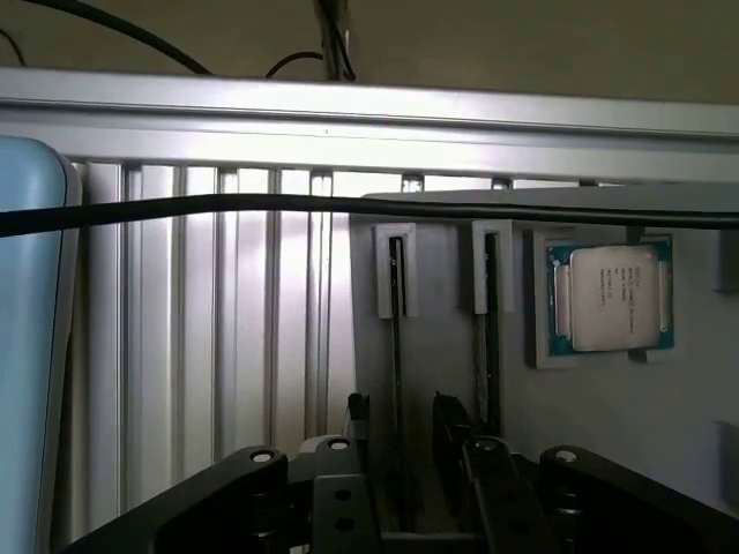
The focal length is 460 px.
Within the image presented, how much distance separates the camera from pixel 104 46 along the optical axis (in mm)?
1010

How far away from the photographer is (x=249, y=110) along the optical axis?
194 mm

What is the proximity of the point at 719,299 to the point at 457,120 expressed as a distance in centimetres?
14.1

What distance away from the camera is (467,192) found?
0.195m

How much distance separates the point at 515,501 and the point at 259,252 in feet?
0.482

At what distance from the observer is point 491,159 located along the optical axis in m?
0.200

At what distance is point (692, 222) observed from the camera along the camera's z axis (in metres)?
0.179

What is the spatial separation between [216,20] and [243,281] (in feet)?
3.489

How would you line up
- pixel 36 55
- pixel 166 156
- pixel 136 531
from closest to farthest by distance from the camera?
pixel 136 531
pixel 166 156
pixel 36 55

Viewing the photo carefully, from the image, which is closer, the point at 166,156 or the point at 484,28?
the point at 166,156

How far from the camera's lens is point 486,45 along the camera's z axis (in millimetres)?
1064

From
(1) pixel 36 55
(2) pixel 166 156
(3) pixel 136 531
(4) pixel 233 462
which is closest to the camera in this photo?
(3) pixel 136 531

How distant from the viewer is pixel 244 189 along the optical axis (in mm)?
195

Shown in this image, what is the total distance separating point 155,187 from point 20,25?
3.865ft

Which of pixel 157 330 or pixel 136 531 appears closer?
pixel 136 531

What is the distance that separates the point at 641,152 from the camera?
0.205 m

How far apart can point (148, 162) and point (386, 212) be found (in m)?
0.104

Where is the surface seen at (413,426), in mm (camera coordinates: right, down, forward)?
(19, 61, 194)

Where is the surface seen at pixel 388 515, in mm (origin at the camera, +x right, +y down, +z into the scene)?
(8, 97, 187)

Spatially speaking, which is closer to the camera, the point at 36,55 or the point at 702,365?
the point at 702,365

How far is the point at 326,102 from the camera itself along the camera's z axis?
0.195 meters

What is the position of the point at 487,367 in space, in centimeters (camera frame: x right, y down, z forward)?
(5.0, 3.6, 18.9)

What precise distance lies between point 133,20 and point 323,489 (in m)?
1.238
